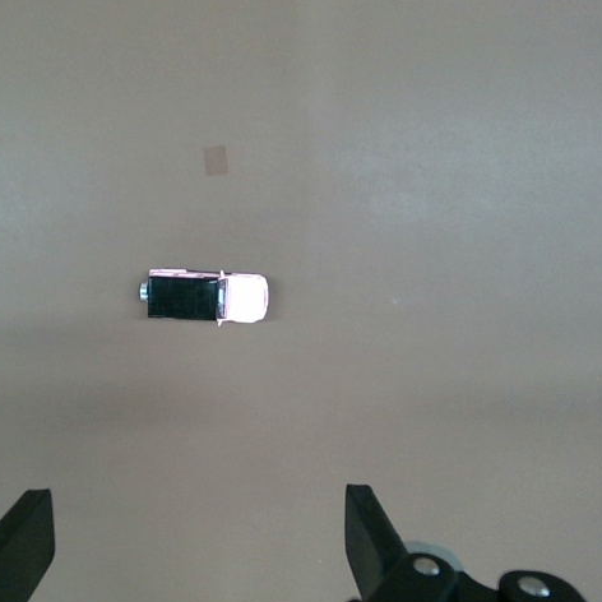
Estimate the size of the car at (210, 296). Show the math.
True span ≈ 13.5 cm
Edge pixels: (139, 294), (268, 299)
Span in the image = √((268 − 139)² + (299 − 294)²) = 129 px
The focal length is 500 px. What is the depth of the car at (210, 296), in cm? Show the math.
Depth = focal length × true span ÷ span in the image = 500 × 13.5 ÷ 129 = 52.3 cm
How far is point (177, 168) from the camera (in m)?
0.52
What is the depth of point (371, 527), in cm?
12.1
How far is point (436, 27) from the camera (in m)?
0.49
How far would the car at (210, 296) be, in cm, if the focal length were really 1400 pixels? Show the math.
Depth = focal length × true span ÷ span in the image = 1400 × 13.5 ÷ 129 = 146.5 cm
